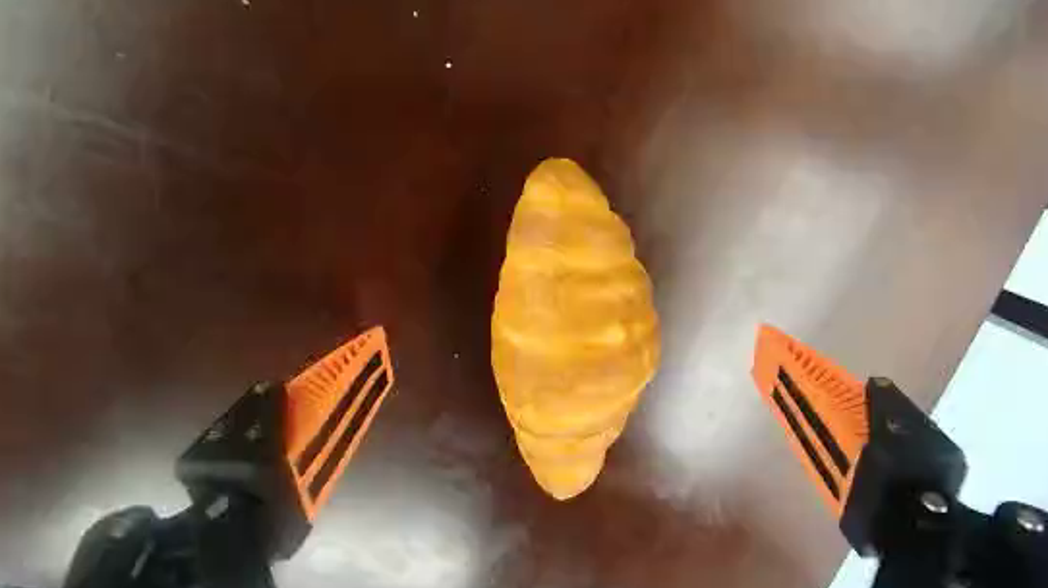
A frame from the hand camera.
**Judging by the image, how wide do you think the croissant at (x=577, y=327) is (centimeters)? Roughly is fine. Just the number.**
6

